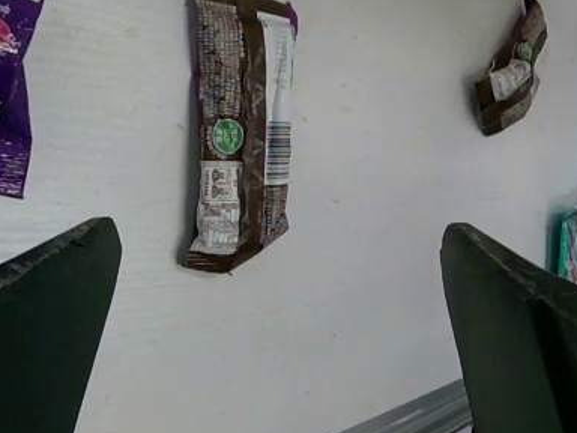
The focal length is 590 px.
### How far is the spot at <48, 343> from the spot at <256, 424>?
A: 9.6 inches
B: 5.4 inches
A

### Along the viewing direction, how far away is the spot at <123, 280>?
A: 1.7 inches
B: 10.3 inches
C: 3.1 inches
D: 5.7 inches
B

### Would the spot at <48, 343> be more than 2.7 inches from the camera in this shot?
A: Yes
B: No
A

### am i right that the spot at <525, 158> is further from camera than the spot at <77, 235>
A: Yes
B: No
A

### what is distance of the spot at <256, 424> to the camera
A: 13.4 inches
B: 8.4 inches
A

### Is the spot at <507, 226> less than 50 inches from the camera?
A: No
B: Yes
B

### distance from camera to the spot at <365, 248>?
A: 15.2 inches
B: 8.5 inches
A

